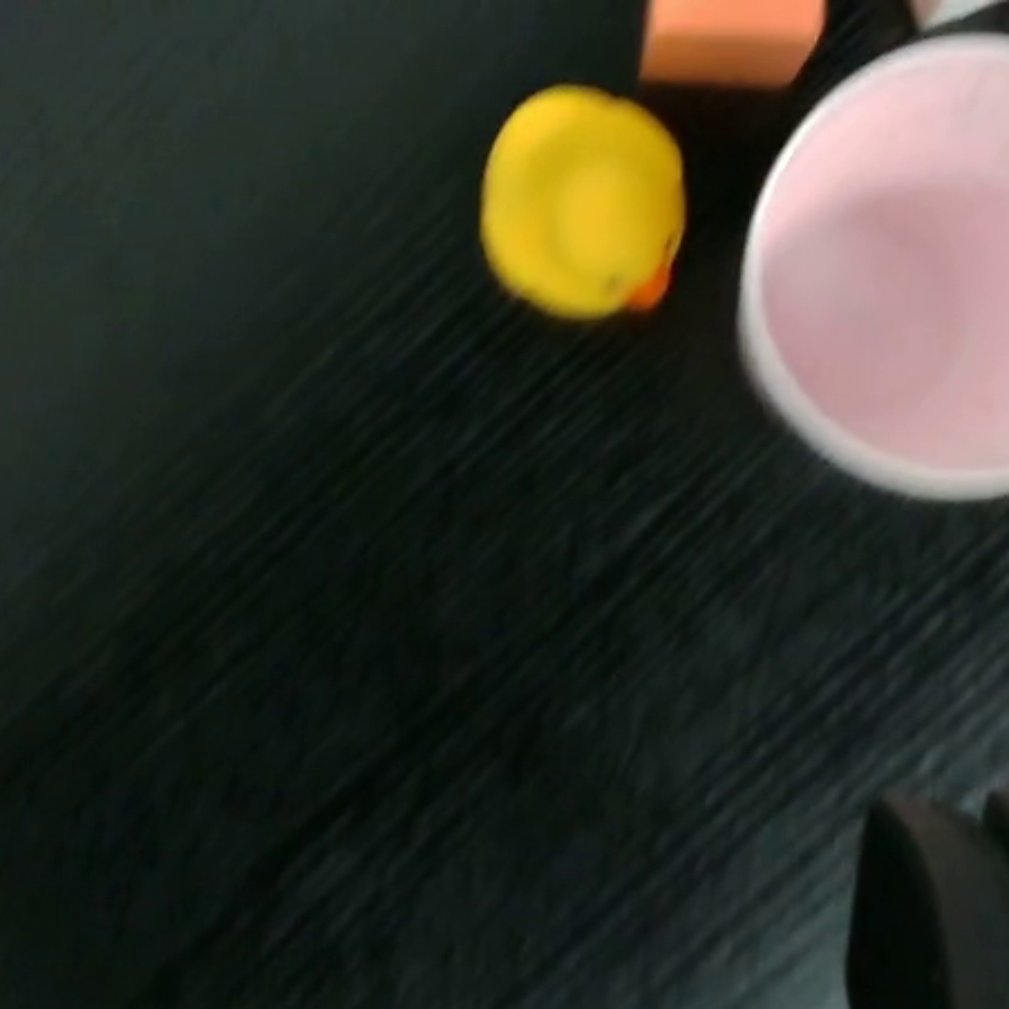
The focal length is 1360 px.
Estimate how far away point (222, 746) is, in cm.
33.1
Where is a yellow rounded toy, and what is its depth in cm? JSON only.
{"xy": [582, 195], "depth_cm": 31.5}
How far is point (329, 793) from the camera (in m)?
0.329
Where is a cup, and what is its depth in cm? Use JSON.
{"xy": [949, 278], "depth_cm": 31.3}
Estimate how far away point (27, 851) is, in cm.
33.4
